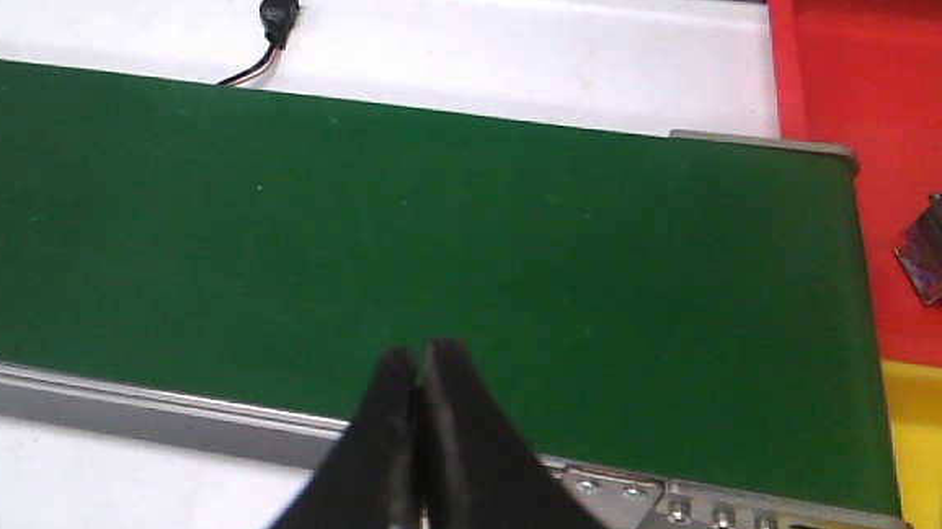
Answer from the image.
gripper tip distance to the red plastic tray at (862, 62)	44.3 cm
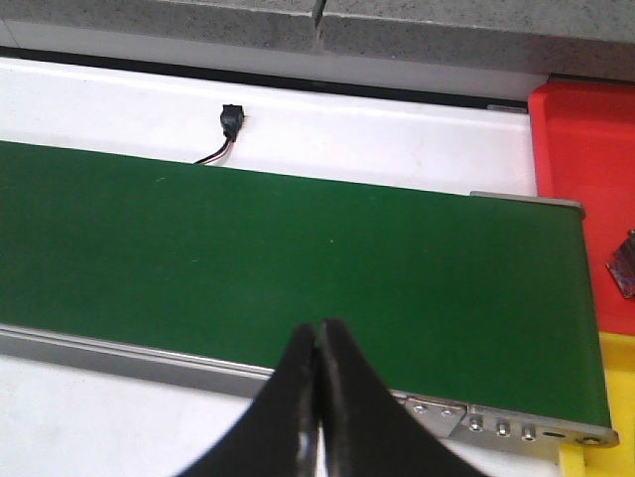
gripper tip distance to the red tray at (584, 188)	40.6 cm
